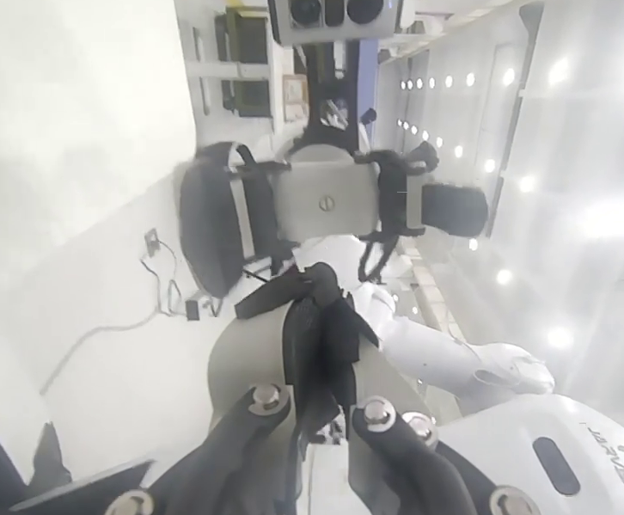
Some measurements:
[request] How far does point (9, 241) lie from the point of view of this shot? (Unit: m) Digits only.
[reply] 0.302
[request] What distance separates point (119, 174) from the camera? (Unit: m) Digits only.
[reply] 0.459
[request] Between point (496, 56) and point (39, 232), which is at greater depth?
[reply] point (496, 56)
[request] Looking at this photo, what's the depth of point (551, 278)? (Unit: m) Digits only.
[reply] 4.980
[request] Which one's further back, point (13, 232) or point (464, 495)?
[reply] point (13, 232)
